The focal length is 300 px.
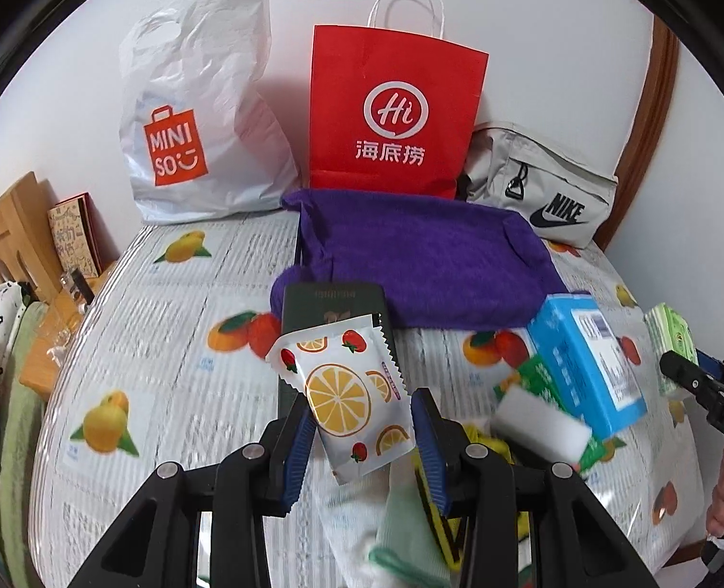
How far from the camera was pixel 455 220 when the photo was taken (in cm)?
42.2

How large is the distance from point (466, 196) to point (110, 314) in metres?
0.569

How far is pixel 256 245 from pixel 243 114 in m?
0.165

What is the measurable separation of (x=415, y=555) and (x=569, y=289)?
420 mm

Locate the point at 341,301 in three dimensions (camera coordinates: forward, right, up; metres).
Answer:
(0.214, -0.015, -0.006)

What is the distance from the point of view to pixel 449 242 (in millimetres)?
391

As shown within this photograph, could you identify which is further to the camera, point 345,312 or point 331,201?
point 331,201

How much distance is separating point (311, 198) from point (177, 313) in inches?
8.76

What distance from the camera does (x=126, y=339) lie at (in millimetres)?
230

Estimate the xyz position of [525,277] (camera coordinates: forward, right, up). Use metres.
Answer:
(0.361, 0.224, 0.027)

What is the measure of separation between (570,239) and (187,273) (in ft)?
2.050

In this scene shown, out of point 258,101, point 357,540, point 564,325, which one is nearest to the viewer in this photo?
point 357,540

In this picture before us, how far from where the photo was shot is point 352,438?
10.6 cm

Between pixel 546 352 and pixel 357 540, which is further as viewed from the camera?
pixel 546 352

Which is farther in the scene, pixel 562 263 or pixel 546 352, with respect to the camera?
pixel 562 263

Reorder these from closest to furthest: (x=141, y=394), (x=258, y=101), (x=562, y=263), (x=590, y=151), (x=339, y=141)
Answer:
1. (x=141, y=394)
2. (x=258, y=101)
3. (x=339, y=141)
4. (x=562, y=263)
5. (x=590, y=151)

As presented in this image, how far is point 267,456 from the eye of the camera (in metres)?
0.069

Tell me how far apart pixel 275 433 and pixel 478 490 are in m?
0.061

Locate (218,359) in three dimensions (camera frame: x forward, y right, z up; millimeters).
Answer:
(235, -128, -56)

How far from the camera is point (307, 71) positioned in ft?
1.220

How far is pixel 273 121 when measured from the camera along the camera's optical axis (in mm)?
333

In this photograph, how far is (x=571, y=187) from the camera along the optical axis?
394 millimetres

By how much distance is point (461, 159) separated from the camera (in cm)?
38.4
